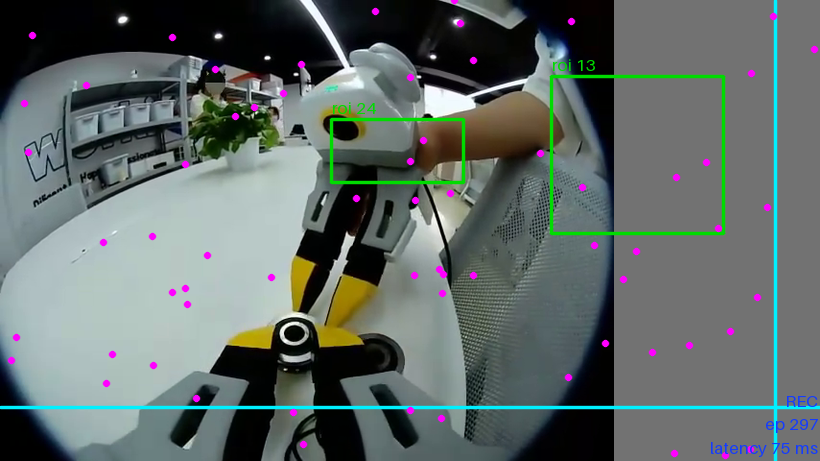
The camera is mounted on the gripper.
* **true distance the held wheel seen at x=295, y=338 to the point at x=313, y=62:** 5.776 m
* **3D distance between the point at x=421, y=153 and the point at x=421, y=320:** 0.146 m
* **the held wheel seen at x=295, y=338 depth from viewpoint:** 0.121 m
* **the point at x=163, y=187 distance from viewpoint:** 0.615 m
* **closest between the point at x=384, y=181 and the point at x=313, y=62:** the point at x=384, y=181
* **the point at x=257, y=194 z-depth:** 0.444 m
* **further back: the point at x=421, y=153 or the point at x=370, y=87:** the point at x=421, y=153
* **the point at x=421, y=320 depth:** 0.140 m
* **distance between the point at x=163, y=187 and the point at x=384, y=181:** 0.764 m
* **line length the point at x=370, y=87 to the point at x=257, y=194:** 0.387 m
